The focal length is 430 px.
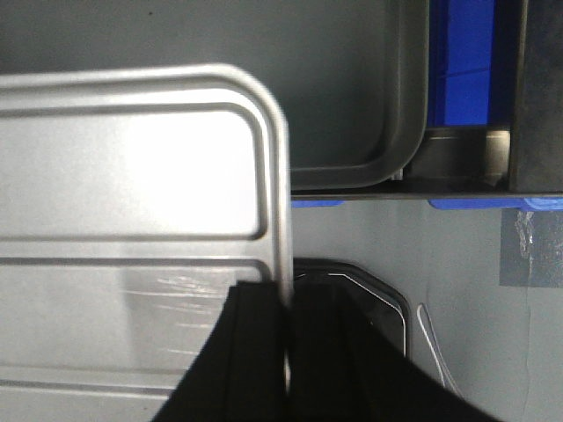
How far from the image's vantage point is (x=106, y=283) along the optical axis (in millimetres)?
143

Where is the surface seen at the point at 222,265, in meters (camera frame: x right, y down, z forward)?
(-0.018, 0.021, 0.134)

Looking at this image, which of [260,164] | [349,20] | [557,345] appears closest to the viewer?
[260,164]

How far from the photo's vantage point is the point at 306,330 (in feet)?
0.302

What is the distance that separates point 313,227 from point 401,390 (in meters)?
0.953

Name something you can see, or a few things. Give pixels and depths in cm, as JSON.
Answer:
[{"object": "wider dull grey tray", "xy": [352, 88], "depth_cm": 25.2}]

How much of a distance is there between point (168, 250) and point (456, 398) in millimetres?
94

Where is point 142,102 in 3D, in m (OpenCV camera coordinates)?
(-0.041, -0.028, 0.129)

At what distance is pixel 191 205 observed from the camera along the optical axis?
133mm

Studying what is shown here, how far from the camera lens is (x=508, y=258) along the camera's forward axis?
0.903 meters

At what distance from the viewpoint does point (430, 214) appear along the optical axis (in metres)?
0.941

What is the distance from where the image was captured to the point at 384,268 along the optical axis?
3.198 ft

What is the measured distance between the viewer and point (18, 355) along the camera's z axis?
152 millimetres

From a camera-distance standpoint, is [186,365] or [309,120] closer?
[186,365]

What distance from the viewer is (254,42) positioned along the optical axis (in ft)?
0.836

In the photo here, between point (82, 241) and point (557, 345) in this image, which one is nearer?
point (82, 241)

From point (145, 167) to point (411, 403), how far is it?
9.8 centimetres

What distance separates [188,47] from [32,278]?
165mm
